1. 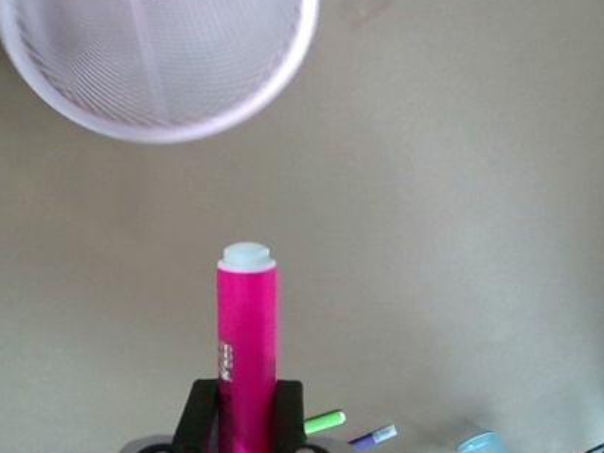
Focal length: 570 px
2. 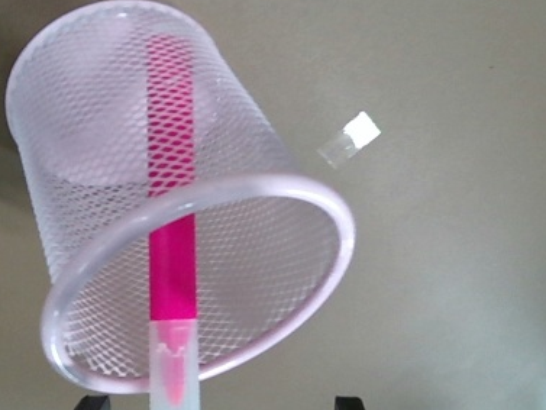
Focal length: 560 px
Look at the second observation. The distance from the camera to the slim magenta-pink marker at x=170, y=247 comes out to 17.3 centimetres.
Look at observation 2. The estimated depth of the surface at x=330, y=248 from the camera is 17.0 centimetres.
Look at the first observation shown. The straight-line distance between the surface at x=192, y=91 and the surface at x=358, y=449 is 77.5 centimetres.
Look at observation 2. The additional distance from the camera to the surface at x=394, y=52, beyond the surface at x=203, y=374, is 7.5 centimetres.
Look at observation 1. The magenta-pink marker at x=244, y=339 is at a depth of 14.0 centimetres.
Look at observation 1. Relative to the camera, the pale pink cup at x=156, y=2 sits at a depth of 23.8 centimetres.
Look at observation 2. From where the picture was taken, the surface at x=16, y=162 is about 21.0 centimetres away.
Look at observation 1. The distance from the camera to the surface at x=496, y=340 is 73.6 centimetres.
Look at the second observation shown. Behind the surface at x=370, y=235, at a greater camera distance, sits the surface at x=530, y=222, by 10.9 centimetres.
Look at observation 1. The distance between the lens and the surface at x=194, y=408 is 14.3 centimetres.
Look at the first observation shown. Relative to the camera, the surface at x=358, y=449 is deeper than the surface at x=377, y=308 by 30.5 centimetres.
